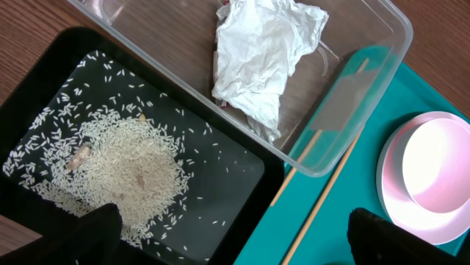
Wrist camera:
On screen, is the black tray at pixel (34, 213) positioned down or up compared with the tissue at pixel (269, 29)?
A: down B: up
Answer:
A: down
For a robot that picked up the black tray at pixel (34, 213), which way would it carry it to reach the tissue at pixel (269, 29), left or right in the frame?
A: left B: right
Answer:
B: right
